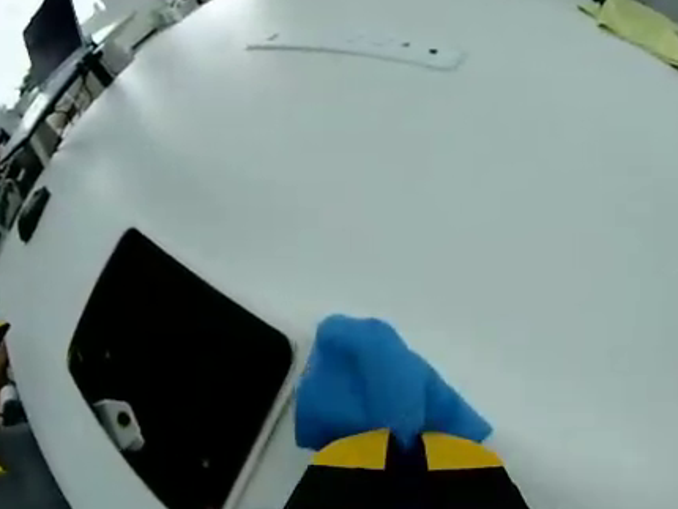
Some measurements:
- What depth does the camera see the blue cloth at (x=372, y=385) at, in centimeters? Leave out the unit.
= 11.5
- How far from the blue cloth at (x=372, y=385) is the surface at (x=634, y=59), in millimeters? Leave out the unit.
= 509
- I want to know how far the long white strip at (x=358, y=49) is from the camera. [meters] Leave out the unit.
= 0.327
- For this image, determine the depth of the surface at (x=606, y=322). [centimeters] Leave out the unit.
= 15.1
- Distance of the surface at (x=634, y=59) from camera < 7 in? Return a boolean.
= false
